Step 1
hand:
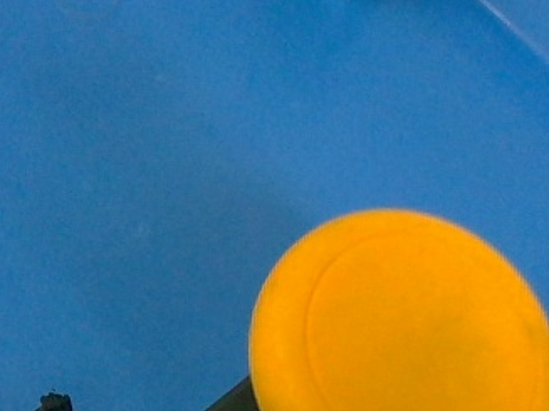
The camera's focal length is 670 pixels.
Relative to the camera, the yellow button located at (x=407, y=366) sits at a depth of seven centimetres.
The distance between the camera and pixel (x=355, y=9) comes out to twenty-one centimetres.
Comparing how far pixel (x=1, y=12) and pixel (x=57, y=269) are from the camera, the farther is pixel (x=1, y=12).
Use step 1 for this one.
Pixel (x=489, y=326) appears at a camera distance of eight centimetres.
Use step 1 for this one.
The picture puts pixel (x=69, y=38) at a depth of eighteen centimetres.
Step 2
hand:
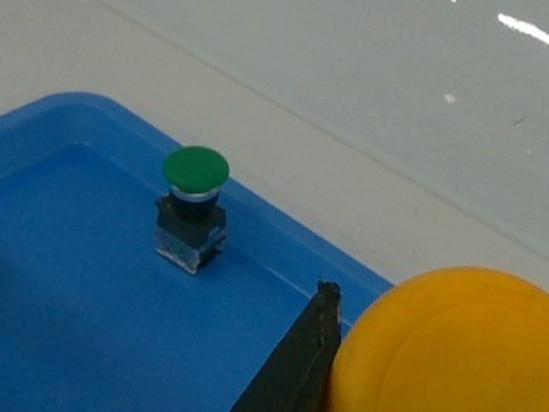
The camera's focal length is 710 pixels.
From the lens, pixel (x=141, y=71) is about sixty-three centimetres away.
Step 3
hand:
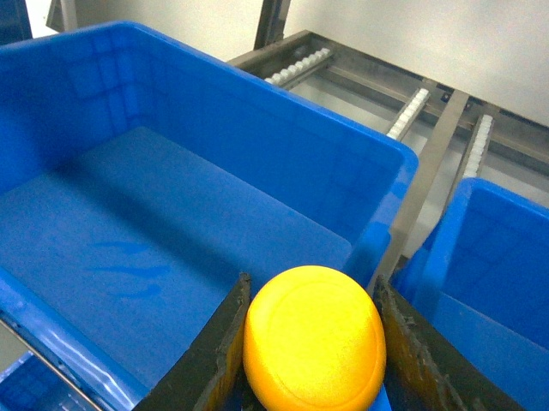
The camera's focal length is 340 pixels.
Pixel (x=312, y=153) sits forty-one centimetres from the camera.
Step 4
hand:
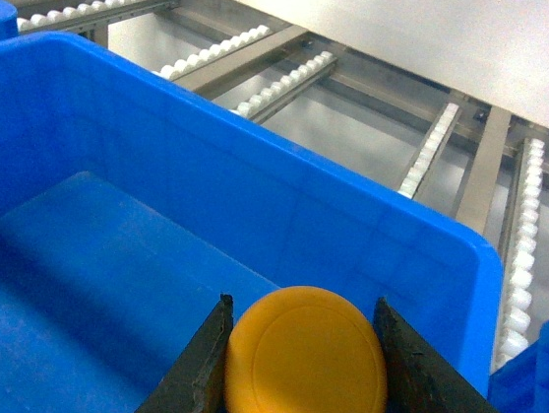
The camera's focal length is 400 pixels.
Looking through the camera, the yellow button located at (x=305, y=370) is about eight centimetres away.
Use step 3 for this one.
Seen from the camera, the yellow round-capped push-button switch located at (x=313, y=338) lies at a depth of eight centimetres.
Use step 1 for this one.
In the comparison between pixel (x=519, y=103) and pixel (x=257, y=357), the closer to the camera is pixel (x=257, y=357).
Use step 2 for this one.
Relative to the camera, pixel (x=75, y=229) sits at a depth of forty-eight centimetres.
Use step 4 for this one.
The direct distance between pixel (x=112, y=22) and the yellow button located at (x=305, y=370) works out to ninety-nine centimetres.
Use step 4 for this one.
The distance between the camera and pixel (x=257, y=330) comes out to eight centimetres.
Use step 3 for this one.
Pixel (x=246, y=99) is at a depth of forty-one centimetres.
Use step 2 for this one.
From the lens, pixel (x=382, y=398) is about eight centimetres away.
